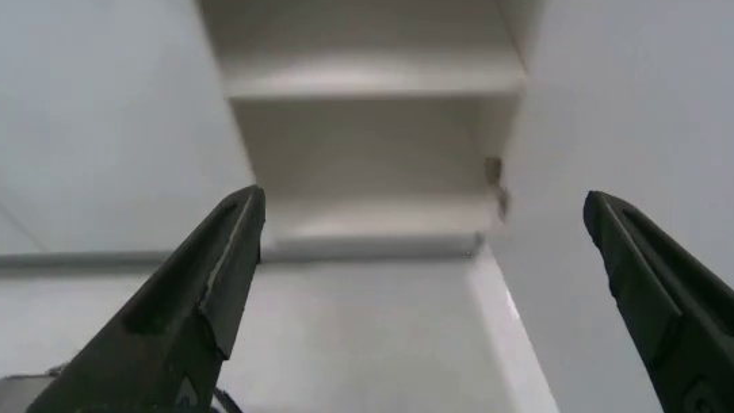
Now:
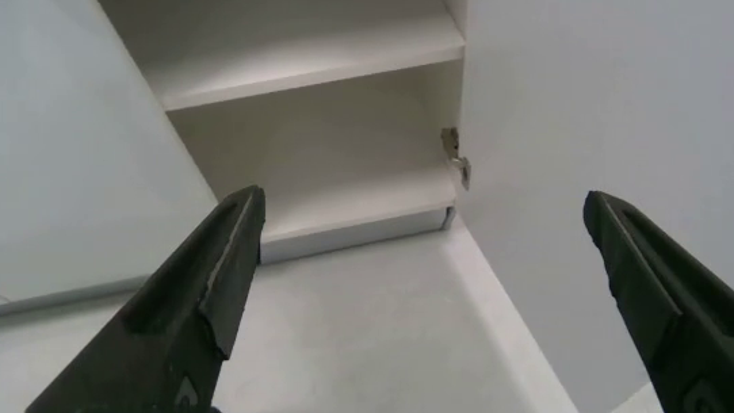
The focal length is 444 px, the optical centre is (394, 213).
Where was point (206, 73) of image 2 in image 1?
[272, 68]
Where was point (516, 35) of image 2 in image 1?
[579, 77]
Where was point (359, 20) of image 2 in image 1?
[425, 41]
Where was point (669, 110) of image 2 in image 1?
[728, 172]
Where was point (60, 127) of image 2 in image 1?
[131, 97]
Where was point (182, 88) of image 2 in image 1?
[248, 79]
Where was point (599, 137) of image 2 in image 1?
[649, 188]
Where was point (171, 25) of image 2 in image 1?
[247, 18]
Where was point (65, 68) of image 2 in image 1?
[148, 43]
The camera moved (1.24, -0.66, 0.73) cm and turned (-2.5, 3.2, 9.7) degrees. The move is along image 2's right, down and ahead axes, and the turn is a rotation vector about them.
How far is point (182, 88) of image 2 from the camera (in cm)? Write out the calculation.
Same point in image 1: (248, 79)
Lens distortion: small
With the camera's turn undone = (248, 79) rotated by (2.5, -3.2, -9.7) degrees = (195, 84)
Shift in x = 195 − 182 = 13 px
Pixels from centre = 195 − 394 = -199 px
Depth = (focal length × move right − pixels from centre × move ahead) / shift = (444 × 1.24 − (-199) × 0.73) / 13 = (550.56 − (-145.27)) / 13 = 695.83 / 13 = 53.5 cm
